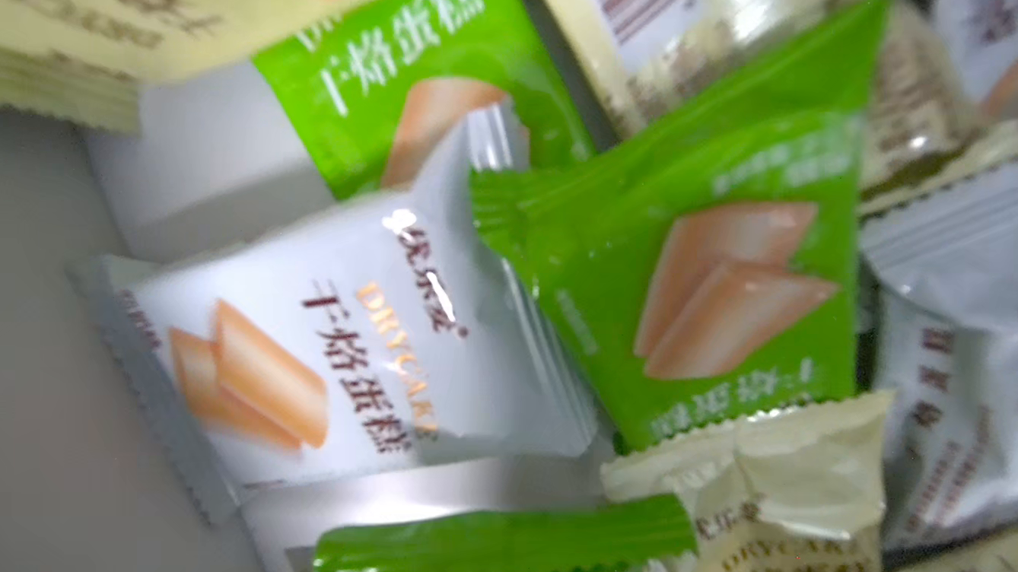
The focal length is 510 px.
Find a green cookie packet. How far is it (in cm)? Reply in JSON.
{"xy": [376, 81], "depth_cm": 8.3}
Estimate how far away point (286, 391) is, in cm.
9.0
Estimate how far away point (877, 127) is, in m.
0.070
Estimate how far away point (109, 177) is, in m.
0.098
